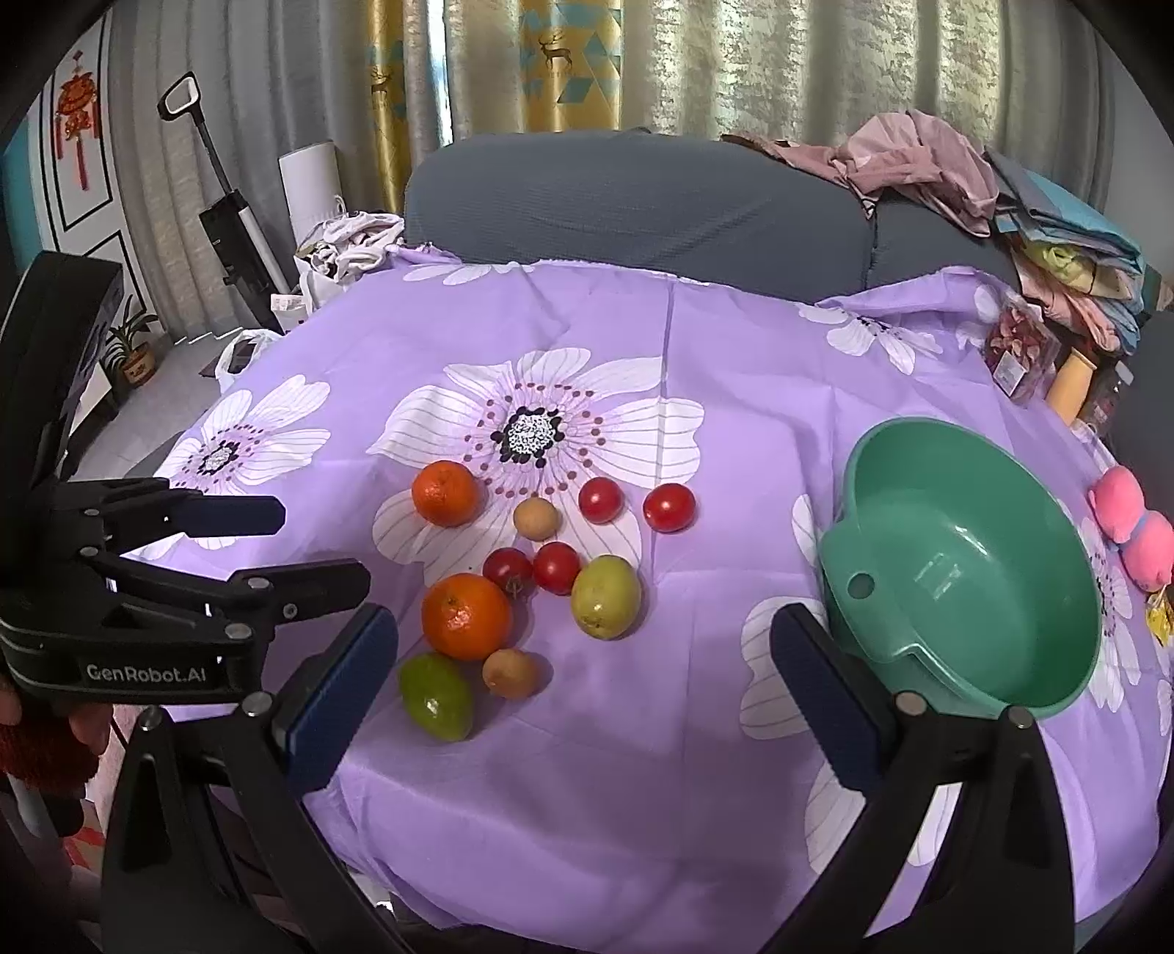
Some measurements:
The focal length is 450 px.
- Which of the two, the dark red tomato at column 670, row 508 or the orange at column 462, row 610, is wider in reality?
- The orange.
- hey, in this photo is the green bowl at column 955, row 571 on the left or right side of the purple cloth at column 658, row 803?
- Right.
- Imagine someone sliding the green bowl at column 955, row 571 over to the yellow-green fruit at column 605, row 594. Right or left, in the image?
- Left.
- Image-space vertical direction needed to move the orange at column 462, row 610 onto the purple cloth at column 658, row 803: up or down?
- Down.
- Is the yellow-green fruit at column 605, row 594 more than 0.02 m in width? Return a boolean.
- True
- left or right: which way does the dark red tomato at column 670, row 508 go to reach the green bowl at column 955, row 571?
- Right.
